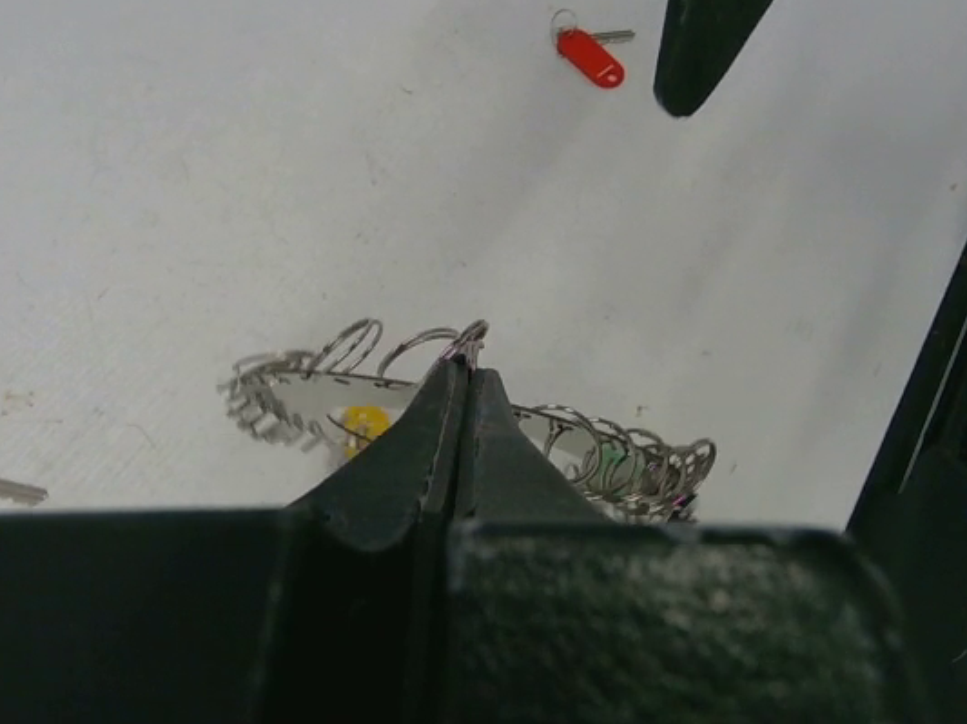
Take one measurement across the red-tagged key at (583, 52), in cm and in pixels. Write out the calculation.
Actual size ≈ 4.8 cm
Endpoints: (563, 32), (617, 86)
Apparent size = √((617 - 563)² + (86 - 32)²) = 76 px
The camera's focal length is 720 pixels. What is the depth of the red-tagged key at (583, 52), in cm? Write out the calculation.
Distance = focal length × actual size / apparent size = 720 × 4.8 / 76 = 45.5 cm
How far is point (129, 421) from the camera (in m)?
0.325
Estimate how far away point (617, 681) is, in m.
0.029
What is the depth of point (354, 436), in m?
0.324
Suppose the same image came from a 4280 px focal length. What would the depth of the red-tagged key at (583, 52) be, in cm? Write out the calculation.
Distance = focal length × actual size / apparent size = 4280 × 4.8 / 76 = 270.3 cm
